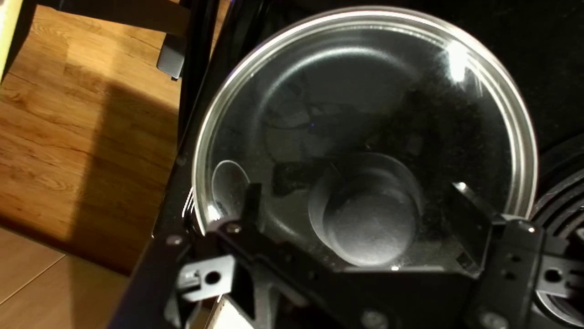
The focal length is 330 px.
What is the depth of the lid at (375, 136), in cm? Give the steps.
Real span ≈ 18.5 cm
Endpoints: (198, 137), (532, 136)
Span in pixels = √((532 − 198)² + (137 − 136)²) = 334 px
Distance = focal length × real span ÷ span in pixels = 330 × 18.5 ÷ 334 = 18.3 cm
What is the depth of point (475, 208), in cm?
13.4
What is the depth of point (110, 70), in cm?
116.3
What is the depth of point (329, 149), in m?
0.204
